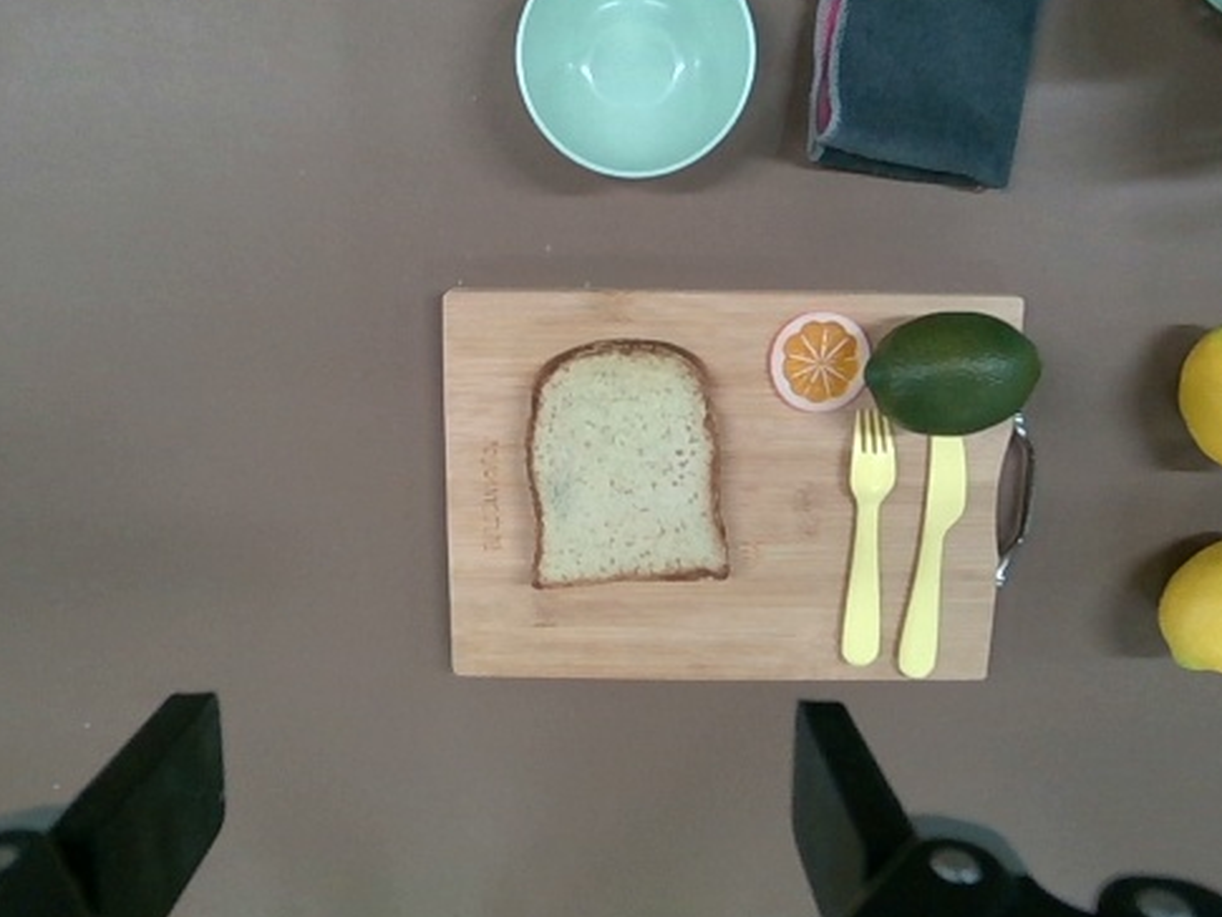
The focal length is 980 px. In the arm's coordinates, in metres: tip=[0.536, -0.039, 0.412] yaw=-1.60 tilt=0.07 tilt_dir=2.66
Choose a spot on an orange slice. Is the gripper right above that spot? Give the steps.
Orange slice: pixel (817, 353)
Going straight down, the gripper lands at: (575, 351)
Gap right in the picture ≈ 0.137 m
Gap up in the picture ≈ -0.001 m
Picture right, in the arm's axes = (cos(yaw), sin(yaw)) = (cos(-1.60), sin(-1.60)) = (-0.029, -1.000)
Picture up, in the arm's axes = (-sin(yaw), cos(yaw)) = (1.000, -0.029)
Move = gap right × picture right + gap up × picture up = 0.137 × (-0.029, -1.000) + (-0.001) × (1.000, -0.029) = (-0.005, -0.137) m
New position = tip + move = (0.536, -0.039) + (-0.005, -0.137) = (0.531, -0.176) m
Distance to move = √((-0.005)² + (-0.137)²) = 0.137 m
Lined up (within 0.02 m)? 0.137 ≥ 0.02, so no
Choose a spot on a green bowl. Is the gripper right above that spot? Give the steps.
Green bowl: pixel (633, 26)
Going straight down, the gripper lands at: (575, 351)
Gap right in the picture ≈ 0.033 m
Gap up in the picture ≈ 0.177 m
Picture right, in the arm's axes = (cos(yaw), sin(yaw)) = (cos(-1.60), sin(-1.60)) = (-0.029, -1.000)
Picture up, in the arm's axes = (-sin(yaw), cos(yaw)) = (1.000, -0.029)
Move = gap right × picture right + gap up × picture up = 0.033 × (-0.029, -1.000) + 0.177 × (1.000, -0.029) = (0.176, -0.038) m
New position = tip + move = (0.536, -0.039) + (0.176, -0.038) = (0.712, -0.077) m
Distance to move = √(0.176² + (-0.038)²) = 0.180 m
Lined up (within 0.02 m)? 0.180 ≥ 0.02, so no
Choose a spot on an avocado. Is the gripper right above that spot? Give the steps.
Avocado: pixel (953, 371)
Going straight down, the gripper lands at: (575, 351)
Gap right in the picture ≈ 0.194 m
Gap up in the picture ≈ -0.002 m
Picture right, in the arm's axes = (cos(yaw), sin(yaw)) = (cos(-1.60), sin(-1.60)) = (-0.029, -1.000)
Picture up, in the arm's axes = (-sin(yaw), cos(yaw)) = (1.000, -0.029)
Move = gap right × picture right + gap up × picture up = 0.194 × (-0.029, -1.000) + (-0.002) × (1.000, -0.029) = (-0.008, -0.194) m
New position = tip + move = (0.536, -0.039) + (-0.008, -0.194) = (0.528, -0.233) m
Distance to move = √((-0.008)² + (-0.194)²) = 0.194 m
Lined up (within 0.02 m)? 0.194 ≥ 0.02, so no
